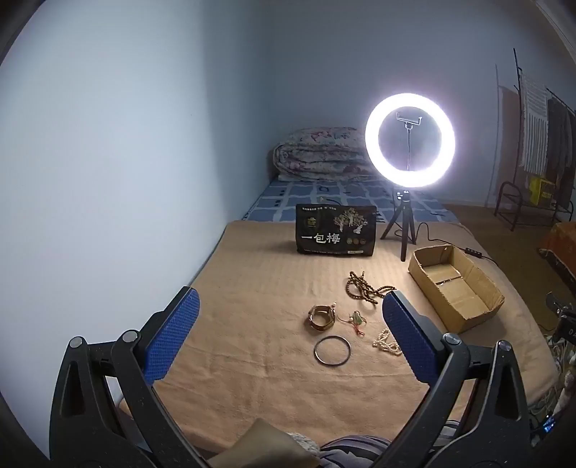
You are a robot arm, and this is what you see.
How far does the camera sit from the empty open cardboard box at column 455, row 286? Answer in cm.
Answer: Roughly 46.0 cm.
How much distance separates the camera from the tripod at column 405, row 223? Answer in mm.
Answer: I'd say 601 mm.
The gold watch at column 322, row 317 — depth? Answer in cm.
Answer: Maybe 45.1 cm.
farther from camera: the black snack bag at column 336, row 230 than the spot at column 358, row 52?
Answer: nope
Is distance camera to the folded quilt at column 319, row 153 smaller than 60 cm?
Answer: nope
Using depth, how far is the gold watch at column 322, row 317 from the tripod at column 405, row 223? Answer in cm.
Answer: About 37.7 cm, straight-line.
